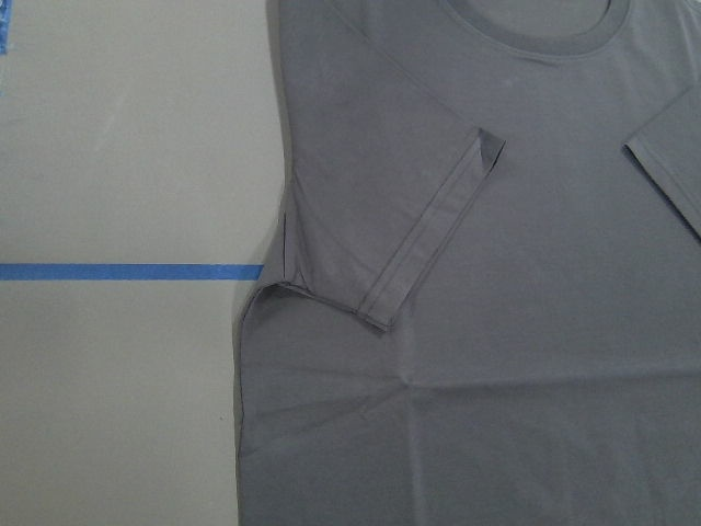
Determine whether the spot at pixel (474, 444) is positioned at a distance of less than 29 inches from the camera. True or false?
True
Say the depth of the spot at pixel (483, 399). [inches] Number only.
13
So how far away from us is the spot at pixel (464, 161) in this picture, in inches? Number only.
15
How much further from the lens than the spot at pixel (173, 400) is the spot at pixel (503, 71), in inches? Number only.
4
